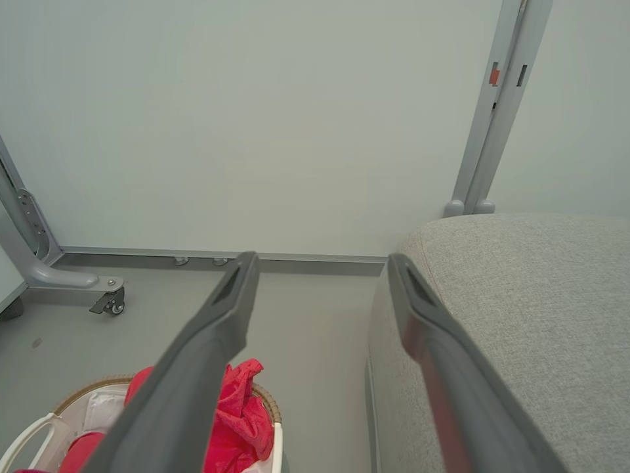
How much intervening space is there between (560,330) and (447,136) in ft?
1.535

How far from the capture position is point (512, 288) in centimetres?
30.0

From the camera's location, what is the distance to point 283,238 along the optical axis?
77.4 cm

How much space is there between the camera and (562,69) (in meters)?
0.553

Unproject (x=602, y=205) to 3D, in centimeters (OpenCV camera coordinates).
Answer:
(63.1, -6.8, 69.2)

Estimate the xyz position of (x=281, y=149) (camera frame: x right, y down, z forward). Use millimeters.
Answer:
(-67, -177, 653)

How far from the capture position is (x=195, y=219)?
0.751 m

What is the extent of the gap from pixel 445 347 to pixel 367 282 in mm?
761

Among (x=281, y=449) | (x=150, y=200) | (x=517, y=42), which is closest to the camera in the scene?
(x=281, y=449)

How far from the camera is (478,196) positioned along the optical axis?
69.5 centimetres

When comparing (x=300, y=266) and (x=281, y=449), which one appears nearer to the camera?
(x=281, y=449)

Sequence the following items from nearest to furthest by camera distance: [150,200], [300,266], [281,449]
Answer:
[281,449]
[150,200]
[300,266]

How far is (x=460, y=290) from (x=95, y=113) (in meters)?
0.715

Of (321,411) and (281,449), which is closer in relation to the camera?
(281,449)

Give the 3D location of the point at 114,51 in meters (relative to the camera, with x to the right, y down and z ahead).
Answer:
(-0.358, -0.331, 0.555)

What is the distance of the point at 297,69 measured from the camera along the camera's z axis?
57.0 cm

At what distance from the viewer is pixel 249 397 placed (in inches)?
15.95

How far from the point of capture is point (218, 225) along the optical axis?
760 mm

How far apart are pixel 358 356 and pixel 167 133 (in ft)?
1.930

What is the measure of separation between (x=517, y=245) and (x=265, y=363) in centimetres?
48.2

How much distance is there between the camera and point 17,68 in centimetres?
57.0

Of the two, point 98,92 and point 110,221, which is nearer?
point 98,92

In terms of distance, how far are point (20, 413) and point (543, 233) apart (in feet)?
2.824
